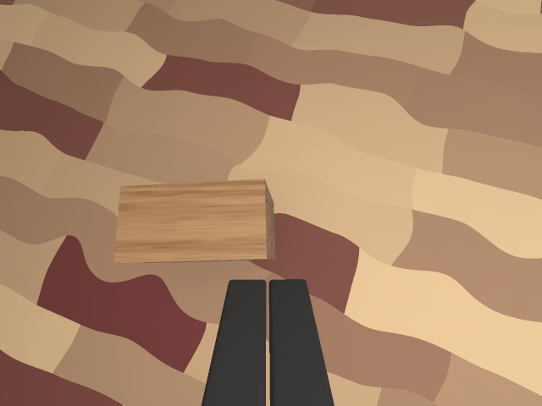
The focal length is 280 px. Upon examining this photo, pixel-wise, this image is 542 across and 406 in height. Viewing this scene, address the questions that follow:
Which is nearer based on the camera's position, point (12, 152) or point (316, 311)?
point (316, 311)

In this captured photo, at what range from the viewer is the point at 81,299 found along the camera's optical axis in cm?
21.4

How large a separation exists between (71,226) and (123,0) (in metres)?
0.223

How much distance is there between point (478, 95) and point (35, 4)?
42.3 cm

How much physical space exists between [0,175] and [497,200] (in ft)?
1.331

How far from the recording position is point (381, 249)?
202 millimetres

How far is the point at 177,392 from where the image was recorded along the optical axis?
0.195 meters

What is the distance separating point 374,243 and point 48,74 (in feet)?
1.076

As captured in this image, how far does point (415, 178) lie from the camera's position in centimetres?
21.1

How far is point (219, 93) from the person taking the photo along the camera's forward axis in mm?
241

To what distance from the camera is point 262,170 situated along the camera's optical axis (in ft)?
0.731

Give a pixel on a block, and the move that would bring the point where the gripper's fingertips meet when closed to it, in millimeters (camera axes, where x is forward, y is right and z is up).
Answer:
[196,222], offset (49, -40, 22)

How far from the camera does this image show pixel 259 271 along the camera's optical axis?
20.7 cm

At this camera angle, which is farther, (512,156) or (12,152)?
(12,152)

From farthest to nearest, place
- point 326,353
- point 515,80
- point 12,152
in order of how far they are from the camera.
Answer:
point 12,152
point 515,80
point 326,353

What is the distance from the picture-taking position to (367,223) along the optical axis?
0.207m

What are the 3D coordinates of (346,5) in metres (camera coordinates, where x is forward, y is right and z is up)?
(0.248, 0.068, 0.177)

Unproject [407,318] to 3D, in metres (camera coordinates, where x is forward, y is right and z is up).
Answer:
(0.191, 0.094, -0.080)
